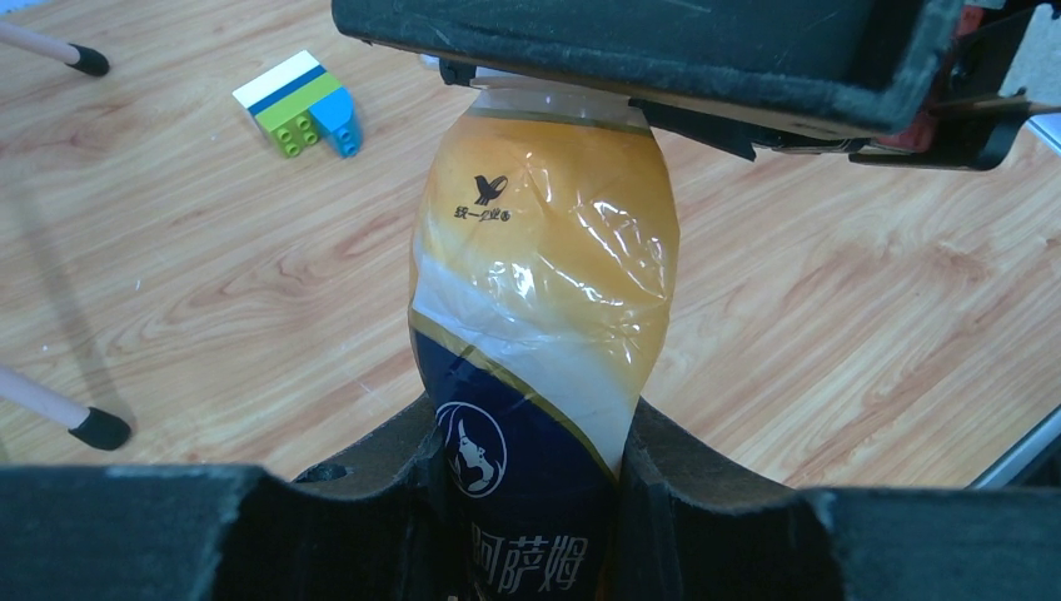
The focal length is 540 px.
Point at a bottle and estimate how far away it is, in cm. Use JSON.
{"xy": [543, 266], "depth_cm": 7.6}
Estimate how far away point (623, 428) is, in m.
0.084
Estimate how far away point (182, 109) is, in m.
0.420
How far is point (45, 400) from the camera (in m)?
0.289
